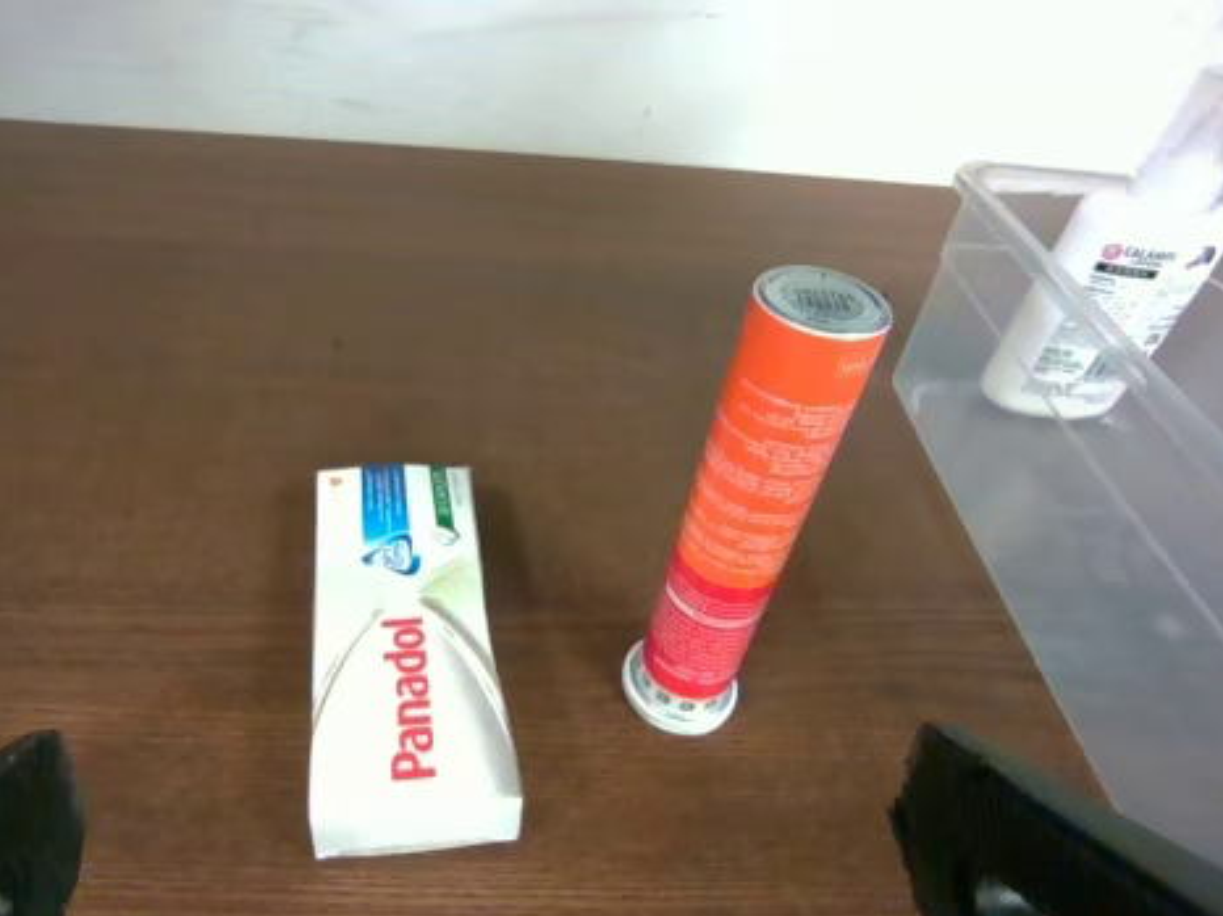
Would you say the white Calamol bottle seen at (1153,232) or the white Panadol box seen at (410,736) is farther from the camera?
the white Calamol bottle
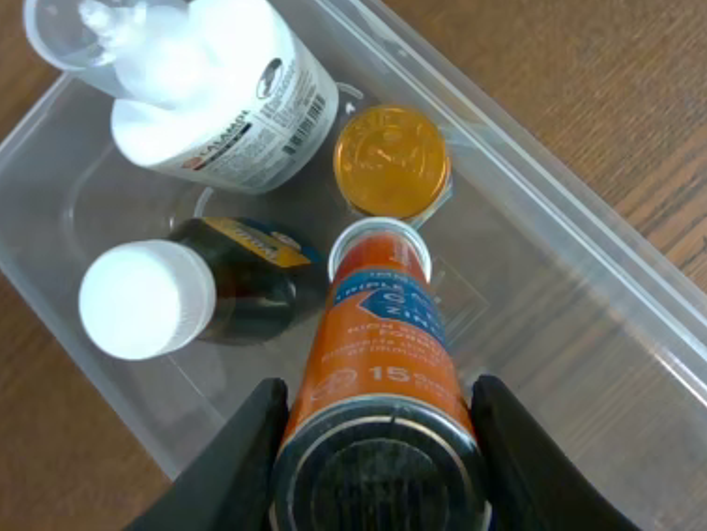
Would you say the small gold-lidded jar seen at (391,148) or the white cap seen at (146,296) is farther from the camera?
the small gold-lidded jar
